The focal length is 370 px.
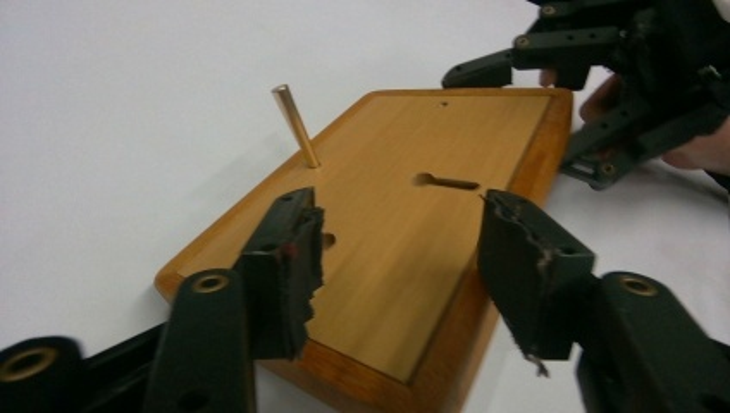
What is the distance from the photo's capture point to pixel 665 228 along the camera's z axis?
0.802 ft

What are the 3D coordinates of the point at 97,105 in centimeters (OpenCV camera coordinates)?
(-15.5, -5.8, 21.5)

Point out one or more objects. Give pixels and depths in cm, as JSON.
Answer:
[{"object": "wooden board", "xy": [405, 214], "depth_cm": 14.4}]

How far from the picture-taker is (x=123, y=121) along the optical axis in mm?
212

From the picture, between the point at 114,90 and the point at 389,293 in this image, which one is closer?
the point at 389,293

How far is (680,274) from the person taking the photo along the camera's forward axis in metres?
0.22

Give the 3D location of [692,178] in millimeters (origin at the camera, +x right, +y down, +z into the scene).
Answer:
(255, -21, 286)

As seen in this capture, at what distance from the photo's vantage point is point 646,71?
18.0 centimetres

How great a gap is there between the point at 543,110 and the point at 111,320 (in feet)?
0.68

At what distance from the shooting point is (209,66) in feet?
0.83

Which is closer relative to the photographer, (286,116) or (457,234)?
(457,234)

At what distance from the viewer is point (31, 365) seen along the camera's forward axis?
5.7 centimetres

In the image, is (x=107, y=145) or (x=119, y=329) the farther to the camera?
(x=107, y=145)

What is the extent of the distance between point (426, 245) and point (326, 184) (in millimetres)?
62

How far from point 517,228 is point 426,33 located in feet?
1.02

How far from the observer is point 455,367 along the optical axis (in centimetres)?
9.9

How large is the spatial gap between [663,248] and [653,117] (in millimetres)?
100

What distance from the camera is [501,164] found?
0.499 feet
